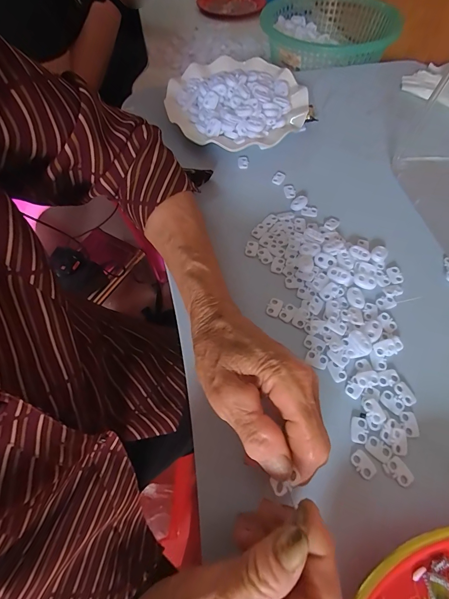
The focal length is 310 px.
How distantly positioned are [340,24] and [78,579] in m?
1.025

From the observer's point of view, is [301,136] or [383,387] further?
[301,136]

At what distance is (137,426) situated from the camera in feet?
1.272

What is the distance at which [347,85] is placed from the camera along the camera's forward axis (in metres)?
0.463

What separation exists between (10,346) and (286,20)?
2.370 ft

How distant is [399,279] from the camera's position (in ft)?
0.964

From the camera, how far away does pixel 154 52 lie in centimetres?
66.6

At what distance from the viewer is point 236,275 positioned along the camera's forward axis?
30.4cm

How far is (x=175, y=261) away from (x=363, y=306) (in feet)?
0.574

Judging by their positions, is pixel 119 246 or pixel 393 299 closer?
pixel 393 299

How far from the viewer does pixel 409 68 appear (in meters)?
0.469

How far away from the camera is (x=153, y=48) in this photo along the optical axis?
0.680m

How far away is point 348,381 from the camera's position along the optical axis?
0.252 meters

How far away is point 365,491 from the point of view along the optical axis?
0.716ft

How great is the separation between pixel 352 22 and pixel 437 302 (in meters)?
0.672

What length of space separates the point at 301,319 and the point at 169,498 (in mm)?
755

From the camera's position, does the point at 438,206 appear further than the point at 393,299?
Yes

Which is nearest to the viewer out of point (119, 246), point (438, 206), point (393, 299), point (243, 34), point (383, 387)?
point (383, 387)

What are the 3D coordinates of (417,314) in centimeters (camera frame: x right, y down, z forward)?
(18.8, 1.4, 28.9)

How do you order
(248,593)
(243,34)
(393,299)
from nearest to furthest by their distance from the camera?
1. (248,593)
2. (393,299)
3. (243,34)

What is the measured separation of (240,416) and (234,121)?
1.131ft

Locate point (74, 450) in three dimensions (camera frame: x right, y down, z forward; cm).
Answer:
(-13.5, 13.7, 29.9)

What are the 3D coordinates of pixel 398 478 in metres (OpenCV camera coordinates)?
(0.124, 0.127, 0.217)
